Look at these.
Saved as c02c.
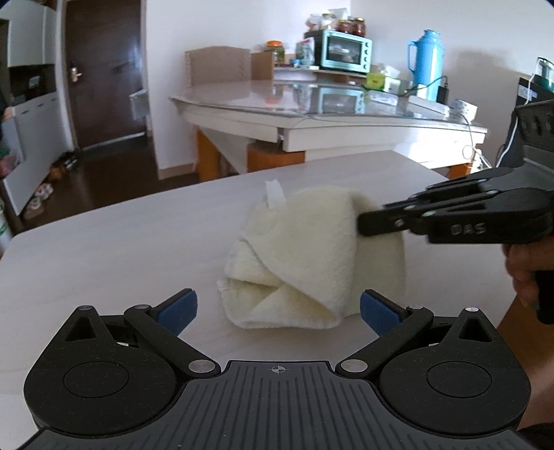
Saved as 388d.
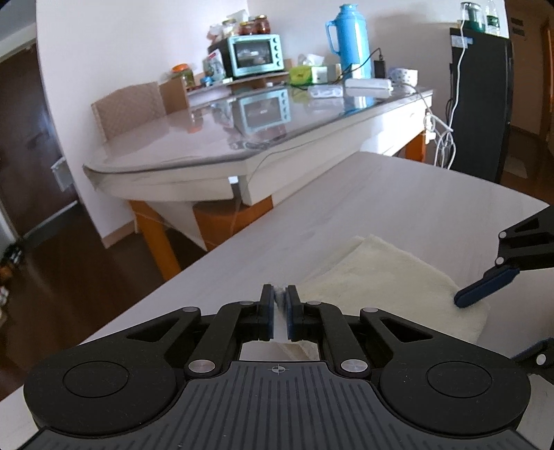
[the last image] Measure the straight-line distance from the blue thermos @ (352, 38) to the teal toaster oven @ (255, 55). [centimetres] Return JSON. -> {"value_cm": 100.9}
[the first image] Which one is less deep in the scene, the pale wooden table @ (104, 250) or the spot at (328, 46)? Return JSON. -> {"value": "pale wooden table @ (104, 250)"}
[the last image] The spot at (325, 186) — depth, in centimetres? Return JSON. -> {"value_cm": 38.6}
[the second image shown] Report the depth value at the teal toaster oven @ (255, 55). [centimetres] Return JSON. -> {"value_cm": 153.1}
